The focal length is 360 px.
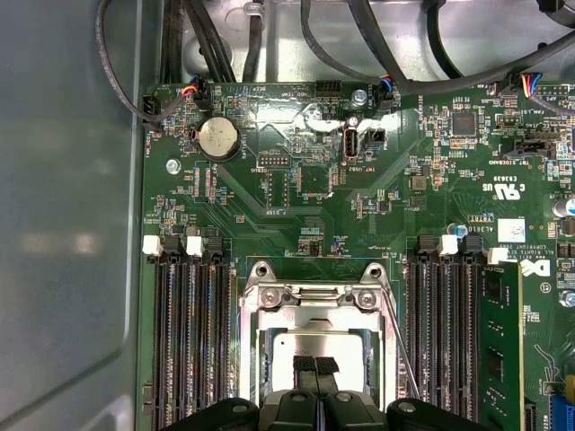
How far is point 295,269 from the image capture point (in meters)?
0.177

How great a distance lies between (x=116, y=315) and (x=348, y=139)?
13.7 centimetres

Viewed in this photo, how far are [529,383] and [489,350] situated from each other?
35 millimetres

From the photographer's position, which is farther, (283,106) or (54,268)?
(283,106)

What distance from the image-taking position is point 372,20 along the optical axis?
12.7 centimetres

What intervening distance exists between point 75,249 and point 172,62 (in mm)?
120

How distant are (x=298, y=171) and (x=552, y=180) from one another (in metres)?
0.125

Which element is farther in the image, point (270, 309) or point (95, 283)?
point (270, 309)

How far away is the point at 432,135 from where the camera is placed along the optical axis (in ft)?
0.581

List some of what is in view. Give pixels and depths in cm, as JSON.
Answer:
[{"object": "green module", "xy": [499, 351], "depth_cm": 15.1}, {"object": "cpu cover", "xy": [314, 297], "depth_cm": 16.9}, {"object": "grey case wall", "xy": [73, 225], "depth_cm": 13.3}]

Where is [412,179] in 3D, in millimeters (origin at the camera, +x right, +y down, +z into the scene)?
(61, -20, 174)

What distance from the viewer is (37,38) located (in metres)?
0.114

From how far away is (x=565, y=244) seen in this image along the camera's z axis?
6.67 inches

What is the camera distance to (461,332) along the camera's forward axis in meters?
0.168

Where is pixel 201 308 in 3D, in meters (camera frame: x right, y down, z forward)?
(-0.043, 0.044, 0.176)

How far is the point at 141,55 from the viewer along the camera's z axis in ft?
0.596

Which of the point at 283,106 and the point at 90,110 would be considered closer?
the point at 90,110

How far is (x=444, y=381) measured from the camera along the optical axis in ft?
0.552
